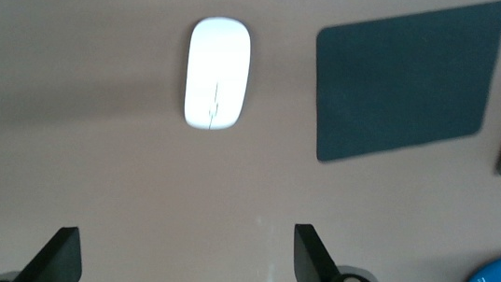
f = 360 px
Along its longest axis, how long is the mouse @ (220, 39)?
In the real world, the longest dimension of the mouse @ (220, 39) is about 4.5 in.
What's the grasp width for the mouse @ (220, 39)?
The mouse @ (220, 39) is approximately 2.3 in in width.
What's the range from the camera to the mouse @ (220, 39)?
From the viewpoint of this photo, the mouse @ (220, 39) is 13.3 in away.
